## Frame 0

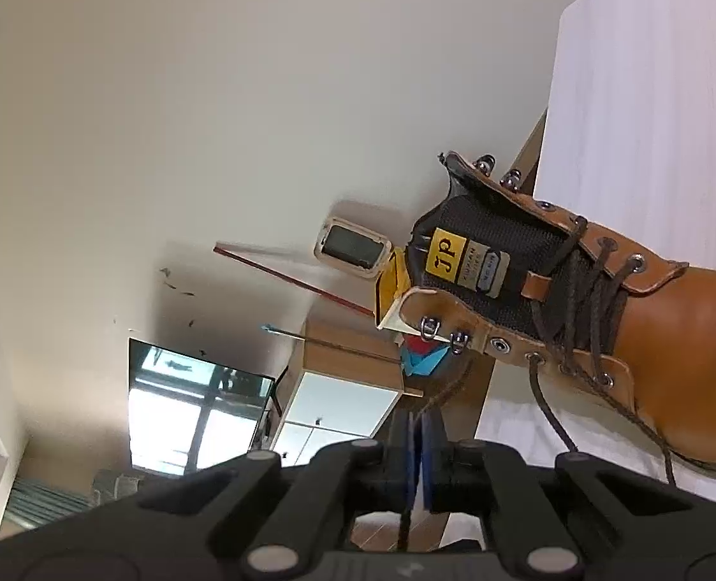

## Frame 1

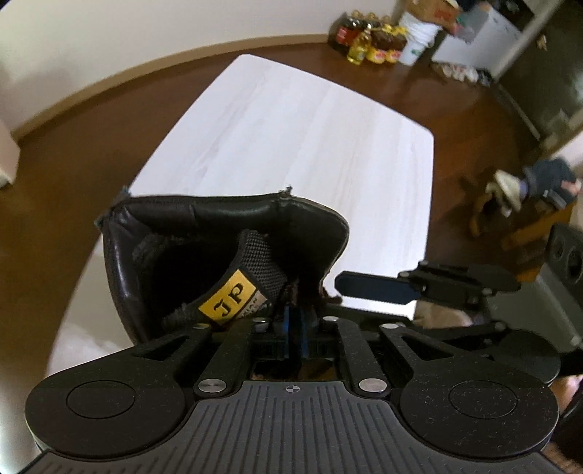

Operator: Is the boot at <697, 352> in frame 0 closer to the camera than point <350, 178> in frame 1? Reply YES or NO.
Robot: YES
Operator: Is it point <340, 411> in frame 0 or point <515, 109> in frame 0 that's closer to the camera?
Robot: point <515, 109> in frame 0
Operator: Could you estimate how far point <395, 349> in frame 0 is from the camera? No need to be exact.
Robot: 231cm
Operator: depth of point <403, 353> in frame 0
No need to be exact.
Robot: 228cm
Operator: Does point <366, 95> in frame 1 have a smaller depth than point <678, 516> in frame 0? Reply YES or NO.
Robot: NO
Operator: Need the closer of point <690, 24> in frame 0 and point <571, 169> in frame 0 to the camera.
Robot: point <690, 24> in frame 0
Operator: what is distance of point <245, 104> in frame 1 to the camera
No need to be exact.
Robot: 36cm
